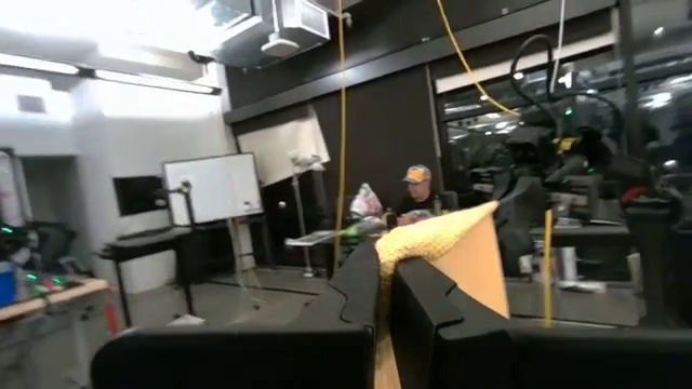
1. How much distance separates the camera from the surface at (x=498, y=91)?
319 centimeters
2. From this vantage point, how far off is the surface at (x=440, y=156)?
358 centimeters
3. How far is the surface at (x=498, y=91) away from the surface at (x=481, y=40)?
48 centimeters
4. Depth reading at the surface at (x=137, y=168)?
394 centimeters
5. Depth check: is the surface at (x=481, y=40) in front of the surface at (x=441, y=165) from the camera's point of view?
Yep
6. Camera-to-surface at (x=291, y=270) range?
512 centimeters
